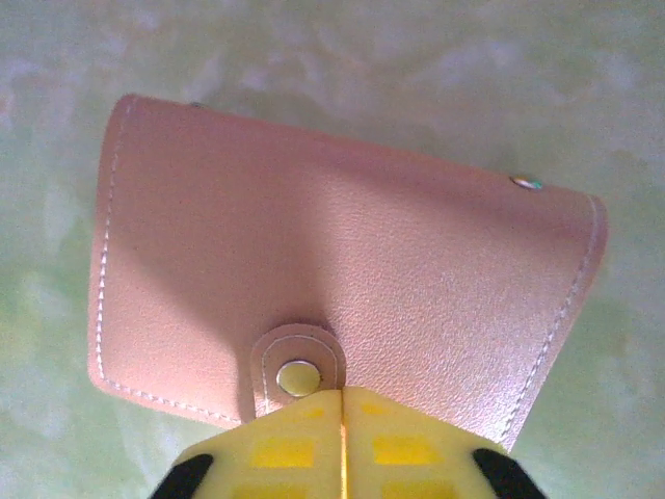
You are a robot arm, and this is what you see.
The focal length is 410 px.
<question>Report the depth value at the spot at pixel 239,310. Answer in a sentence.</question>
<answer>Seen from the camera, the spot at pixel 239,310 lies at a depth of 3.6in.</answer>
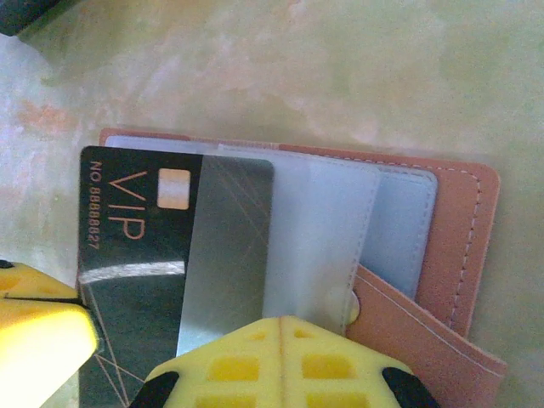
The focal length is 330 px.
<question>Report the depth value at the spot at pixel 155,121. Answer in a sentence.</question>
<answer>Seen from the camera, the spot at pixel 155,121 lies at a depth of 5.7in.</answer>
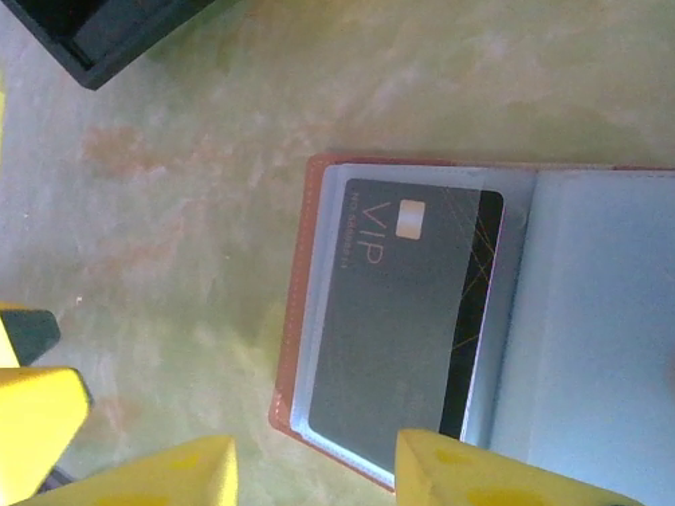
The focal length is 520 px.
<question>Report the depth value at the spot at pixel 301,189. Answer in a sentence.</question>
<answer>Seen from the camera, the spot at pixel 301,189 lies at a depth of 8.0in.</answer>
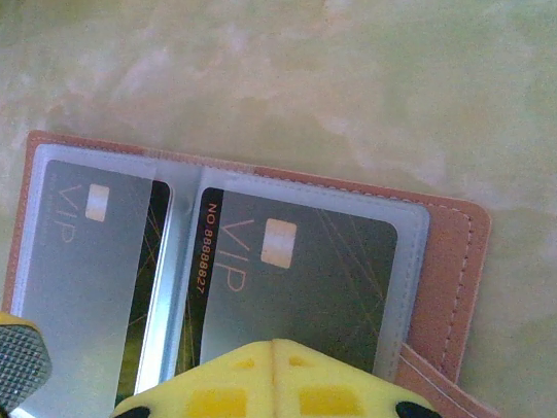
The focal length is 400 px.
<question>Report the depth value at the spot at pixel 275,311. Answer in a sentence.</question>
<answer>Seen from the camera, the spot at pixel 275,311 lies at a depth of 4.0in.</answer>
